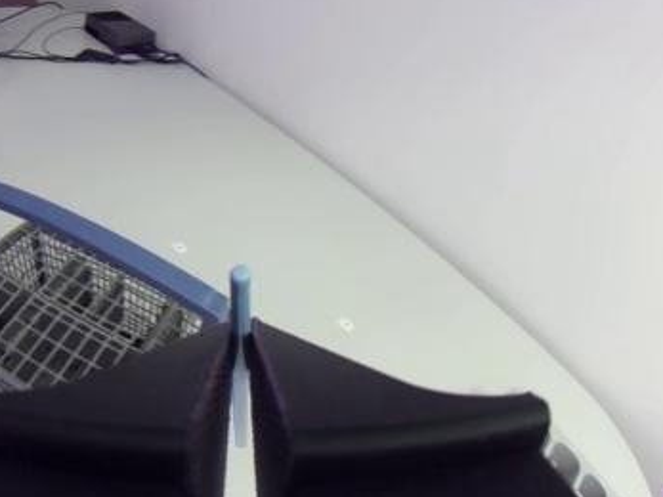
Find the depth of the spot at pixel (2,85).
Depth: 26.4 in.
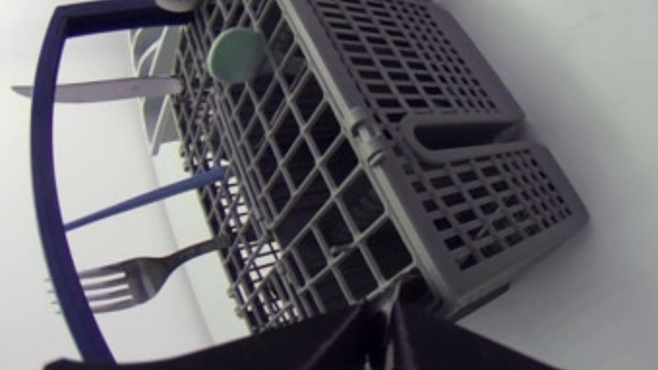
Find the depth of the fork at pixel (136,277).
Depth: 7.8 in.
